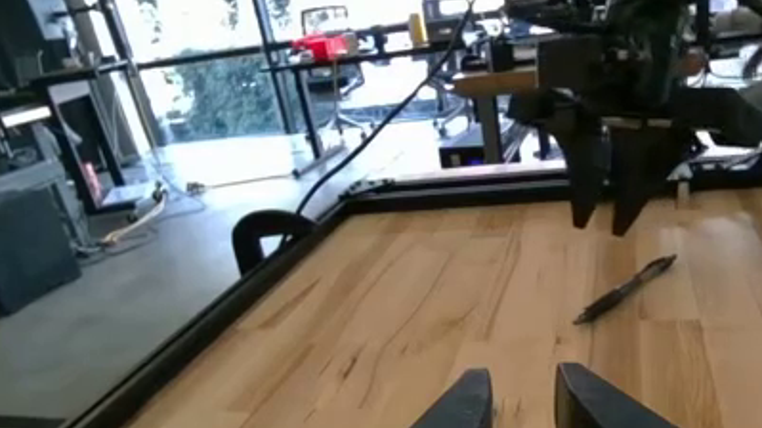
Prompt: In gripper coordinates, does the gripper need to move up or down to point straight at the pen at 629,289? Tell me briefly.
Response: Move down.

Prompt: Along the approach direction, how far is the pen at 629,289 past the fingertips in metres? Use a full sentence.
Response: The approach depth from the fingertips to the pen at 629,289 is about 0.381 m.

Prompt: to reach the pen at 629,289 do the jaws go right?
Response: Yes

